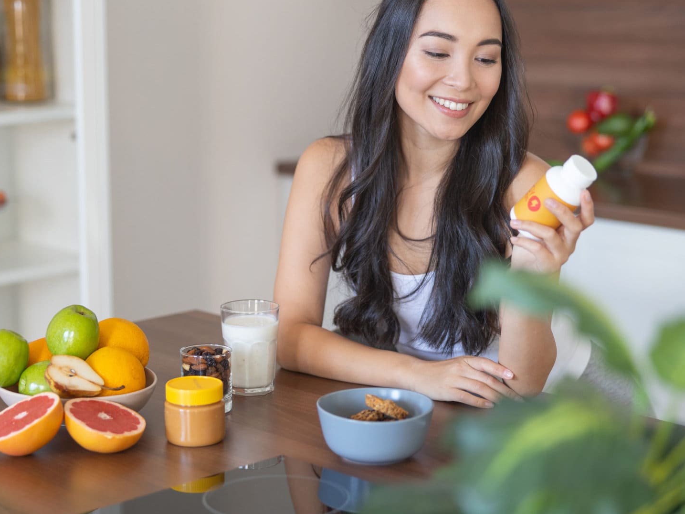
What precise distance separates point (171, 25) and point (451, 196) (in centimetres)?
155

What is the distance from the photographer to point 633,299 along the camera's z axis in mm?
2766

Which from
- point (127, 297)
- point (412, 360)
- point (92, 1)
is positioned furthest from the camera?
point (127, 297)

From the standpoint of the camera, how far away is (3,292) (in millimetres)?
2711

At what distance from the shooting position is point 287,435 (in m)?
1.26

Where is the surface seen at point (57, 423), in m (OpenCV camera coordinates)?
(-0.32, 0.18, 1.16)

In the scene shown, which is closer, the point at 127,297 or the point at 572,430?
the point at 572,430

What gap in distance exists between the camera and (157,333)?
1659 millimetres

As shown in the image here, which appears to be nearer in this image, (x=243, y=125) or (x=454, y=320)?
(x=454, y=320)

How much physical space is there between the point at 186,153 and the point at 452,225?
1565 mm

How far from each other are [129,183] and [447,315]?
1551 mm

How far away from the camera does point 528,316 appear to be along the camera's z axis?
154 cm

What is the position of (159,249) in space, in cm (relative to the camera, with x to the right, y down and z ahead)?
(-55, -2, 316)

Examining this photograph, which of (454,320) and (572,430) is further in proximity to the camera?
(454,320)

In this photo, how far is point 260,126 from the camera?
3.36m

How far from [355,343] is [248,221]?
1854 millimetres

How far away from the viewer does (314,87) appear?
3495mm

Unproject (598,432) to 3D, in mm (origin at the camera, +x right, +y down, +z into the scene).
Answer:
(115, 78, 483)

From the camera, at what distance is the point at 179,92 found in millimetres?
3122

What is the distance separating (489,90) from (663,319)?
1216mm

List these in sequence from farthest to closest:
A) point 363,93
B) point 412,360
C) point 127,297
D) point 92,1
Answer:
1. point 127,297
2. point 92,1
3. point 363,93
4. point 412,360

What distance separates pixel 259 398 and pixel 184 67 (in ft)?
6.27

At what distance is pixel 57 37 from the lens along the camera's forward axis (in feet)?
8.70
